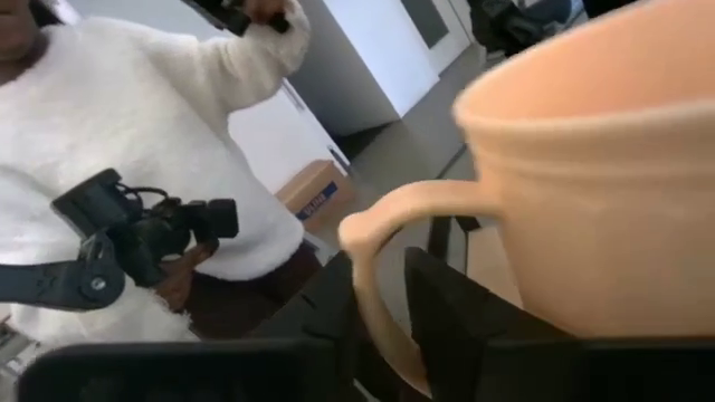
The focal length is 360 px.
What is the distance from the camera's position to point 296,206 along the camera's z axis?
3.071 meters

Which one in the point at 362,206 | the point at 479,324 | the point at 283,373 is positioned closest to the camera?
the point at 283,373

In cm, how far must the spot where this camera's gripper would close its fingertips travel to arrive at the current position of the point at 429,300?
2.6

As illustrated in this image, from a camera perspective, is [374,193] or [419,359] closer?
[419,359]

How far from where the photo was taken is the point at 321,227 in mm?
3105

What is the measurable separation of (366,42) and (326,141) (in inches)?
44.97

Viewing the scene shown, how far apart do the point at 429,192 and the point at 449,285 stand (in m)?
0.022

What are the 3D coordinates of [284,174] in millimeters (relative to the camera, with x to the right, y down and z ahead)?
(-655, -245, 3387)

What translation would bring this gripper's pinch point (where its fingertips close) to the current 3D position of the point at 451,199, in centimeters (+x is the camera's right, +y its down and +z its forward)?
(1.2, -1.9, -2.5)

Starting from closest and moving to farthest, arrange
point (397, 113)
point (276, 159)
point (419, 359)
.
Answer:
point (419, 359)
point (276, 159)
point (397, 113)

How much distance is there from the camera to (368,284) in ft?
0.285

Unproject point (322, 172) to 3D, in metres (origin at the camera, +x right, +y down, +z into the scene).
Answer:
(-0.282, -0.247, 3.153)

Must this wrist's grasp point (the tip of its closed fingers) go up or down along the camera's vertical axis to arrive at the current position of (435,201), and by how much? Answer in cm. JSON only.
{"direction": "up", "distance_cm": 1.8}

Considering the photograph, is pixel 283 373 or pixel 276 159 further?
pixel 276 159

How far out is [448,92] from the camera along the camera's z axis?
12.271 feet

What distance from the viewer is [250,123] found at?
3242 millimetres

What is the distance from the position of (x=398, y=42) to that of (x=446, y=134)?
1.554 metres

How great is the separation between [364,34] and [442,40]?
3.748ft

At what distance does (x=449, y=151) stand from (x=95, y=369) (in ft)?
9.257

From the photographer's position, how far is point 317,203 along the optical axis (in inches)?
123.69

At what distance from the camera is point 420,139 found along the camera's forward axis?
3.233m

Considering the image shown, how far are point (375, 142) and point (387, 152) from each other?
0.460 m

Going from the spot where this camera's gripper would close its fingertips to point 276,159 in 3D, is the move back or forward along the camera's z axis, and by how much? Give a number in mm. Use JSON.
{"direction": "forward", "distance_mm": 3244}

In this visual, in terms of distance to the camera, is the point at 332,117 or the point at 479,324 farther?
the point at 332,117

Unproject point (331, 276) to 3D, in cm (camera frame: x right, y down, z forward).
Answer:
(-0.5, 1.7, 8.3)

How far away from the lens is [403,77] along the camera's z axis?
3998 millimetres

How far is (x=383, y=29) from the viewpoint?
3869 millimetres
